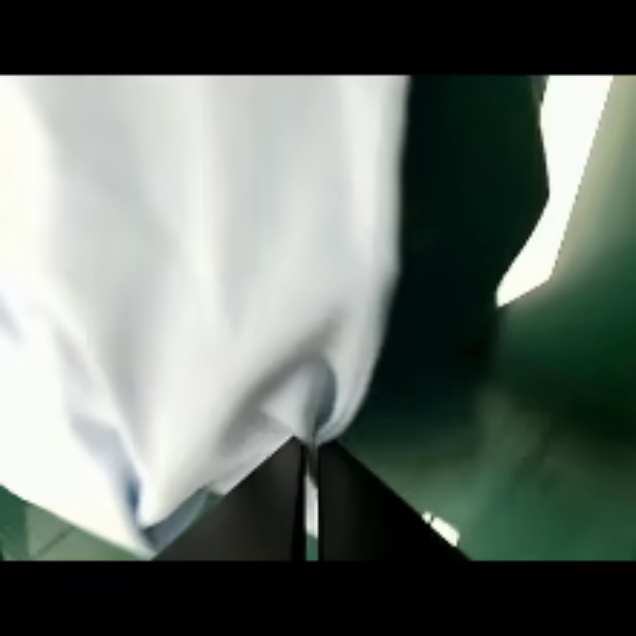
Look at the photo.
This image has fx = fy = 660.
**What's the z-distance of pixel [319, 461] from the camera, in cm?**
14.7 centimeters

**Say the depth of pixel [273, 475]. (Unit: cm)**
13.6 centimeters

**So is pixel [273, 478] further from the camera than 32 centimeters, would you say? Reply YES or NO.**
NO

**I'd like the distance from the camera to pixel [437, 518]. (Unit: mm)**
204 millimeters

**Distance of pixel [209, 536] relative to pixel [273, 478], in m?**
0.028 meters

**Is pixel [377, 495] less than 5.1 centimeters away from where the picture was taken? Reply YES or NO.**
NO

